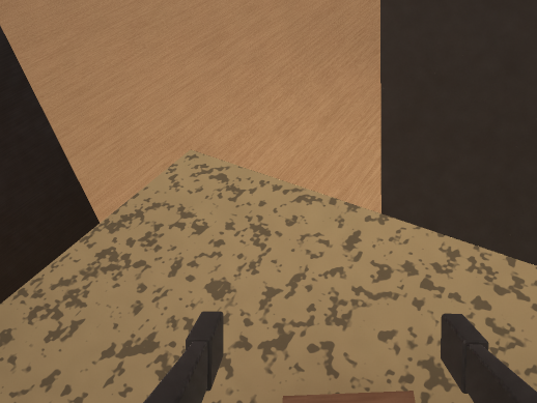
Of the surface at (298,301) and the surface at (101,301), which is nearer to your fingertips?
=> the surface at (298,301)
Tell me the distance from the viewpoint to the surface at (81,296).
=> 23.7 centimetres
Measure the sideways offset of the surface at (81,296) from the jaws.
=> left: 11.6 centimetres
